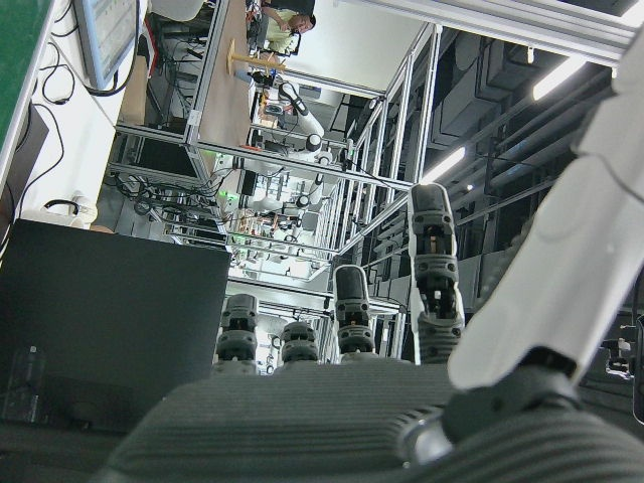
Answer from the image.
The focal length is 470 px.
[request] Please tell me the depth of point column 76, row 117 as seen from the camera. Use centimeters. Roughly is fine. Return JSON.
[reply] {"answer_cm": 100}
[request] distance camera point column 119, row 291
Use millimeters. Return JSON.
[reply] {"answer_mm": 658}
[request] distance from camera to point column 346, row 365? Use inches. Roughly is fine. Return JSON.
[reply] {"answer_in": 4}
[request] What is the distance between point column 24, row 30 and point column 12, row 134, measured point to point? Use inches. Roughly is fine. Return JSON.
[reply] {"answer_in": 3}
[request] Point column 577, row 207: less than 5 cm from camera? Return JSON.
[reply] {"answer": false}
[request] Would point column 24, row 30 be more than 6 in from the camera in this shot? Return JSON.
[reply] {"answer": true}
